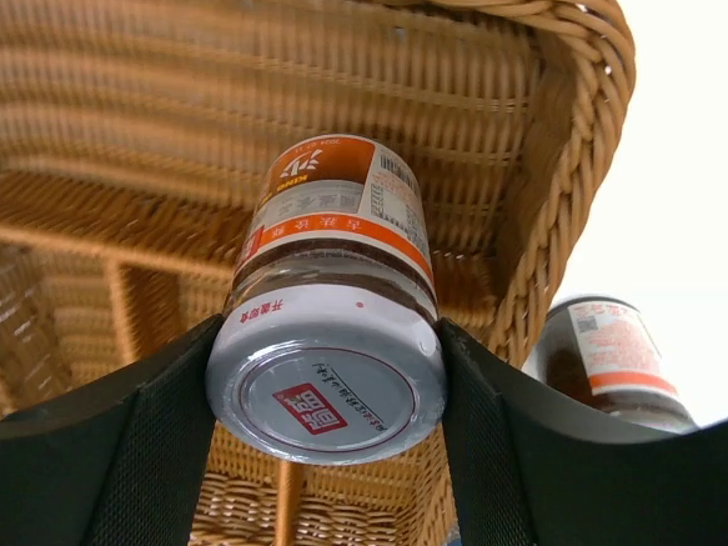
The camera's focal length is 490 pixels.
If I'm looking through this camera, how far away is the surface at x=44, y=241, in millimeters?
roughly 209 mm
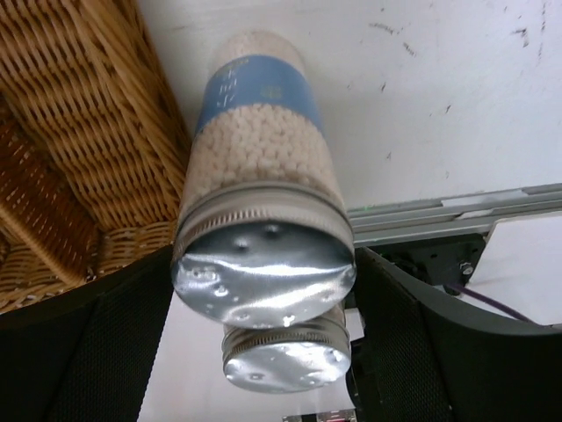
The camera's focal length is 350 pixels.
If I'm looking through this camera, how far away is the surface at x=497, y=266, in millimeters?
roughly 364 mm
